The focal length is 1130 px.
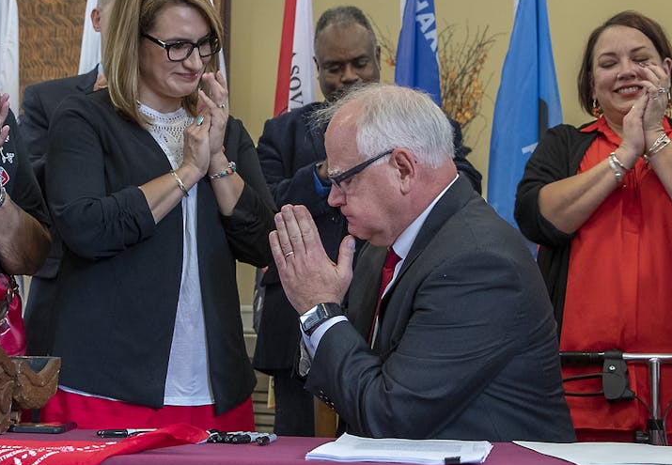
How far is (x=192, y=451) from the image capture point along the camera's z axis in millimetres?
1591

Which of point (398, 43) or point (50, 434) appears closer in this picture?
point (50, 434)

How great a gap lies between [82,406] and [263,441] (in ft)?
2.58

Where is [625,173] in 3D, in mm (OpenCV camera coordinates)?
(725, -147, 2905)

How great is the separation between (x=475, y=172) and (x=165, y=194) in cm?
121

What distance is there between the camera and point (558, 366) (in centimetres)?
208

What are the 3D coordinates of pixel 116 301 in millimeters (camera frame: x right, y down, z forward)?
(-483, 150, 2451)

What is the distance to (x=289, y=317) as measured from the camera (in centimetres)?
313

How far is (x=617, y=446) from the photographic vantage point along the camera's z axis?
1.68 metres

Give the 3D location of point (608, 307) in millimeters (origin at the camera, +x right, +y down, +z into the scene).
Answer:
(672, 187, 2847)

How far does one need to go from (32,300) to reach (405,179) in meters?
1.05

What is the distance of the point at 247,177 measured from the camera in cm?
277

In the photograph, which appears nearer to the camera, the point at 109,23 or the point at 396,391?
the point at 396,391

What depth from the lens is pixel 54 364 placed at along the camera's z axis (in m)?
1.98

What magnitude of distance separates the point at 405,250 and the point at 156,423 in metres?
0.67

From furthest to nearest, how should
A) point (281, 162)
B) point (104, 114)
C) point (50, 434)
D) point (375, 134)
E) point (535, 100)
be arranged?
point (535, 100)
point (281, 162)
point (104, 114)
point (375, 134)
point (50, 434)

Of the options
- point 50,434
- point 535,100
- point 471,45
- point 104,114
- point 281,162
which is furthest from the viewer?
point 471,45

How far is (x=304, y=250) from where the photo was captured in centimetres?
208

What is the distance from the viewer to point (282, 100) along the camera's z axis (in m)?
4.72

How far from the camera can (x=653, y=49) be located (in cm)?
317

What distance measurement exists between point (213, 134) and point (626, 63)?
124cm

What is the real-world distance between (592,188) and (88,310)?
4.23 feet

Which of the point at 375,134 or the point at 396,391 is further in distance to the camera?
the point at 375,134
